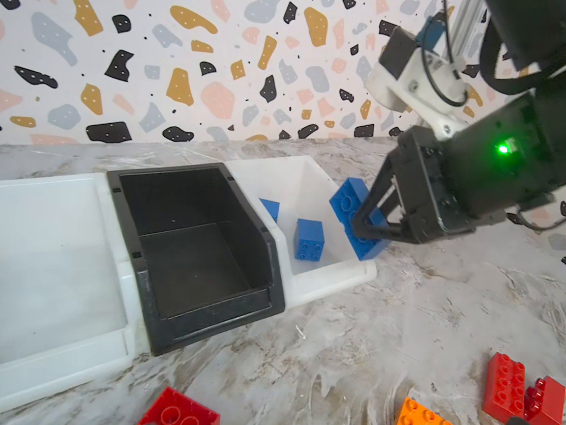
Q1. Based on the image, is the black bin at <196, 236> less than 28 cm across? Answer in JSON.
A1. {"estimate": true}

Q2. Is the white bin at <20, 320> to the left or right of the black bin at <196, 236> in the image? Answer in JSON.
A2. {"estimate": "left"}

Q3. For the black bin at <196, 236> to end up at the studded blue lego at <308, 238>, does it shift right or left? Answer in JSON.
A3. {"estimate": "right"}

Q4. To get to the studded blue lego at <308, 238>, does the white bin at <20, 320> need to travel up or down in the frame? Answer in JSON.
A4. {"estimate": "up"}

Q5. If you start at the black bin at <196, 236> and move toward the white bin at <20, 320> in the picture, do you go down or up? Answer in JSON.
A5. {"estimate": "down"}

